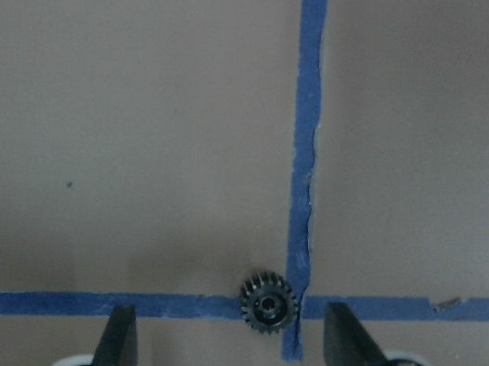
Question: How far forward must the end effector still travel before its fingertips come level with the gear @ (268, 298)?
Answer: 11 millimeters.

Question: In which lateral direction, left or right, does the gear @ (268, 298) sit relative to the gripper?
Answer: Right.

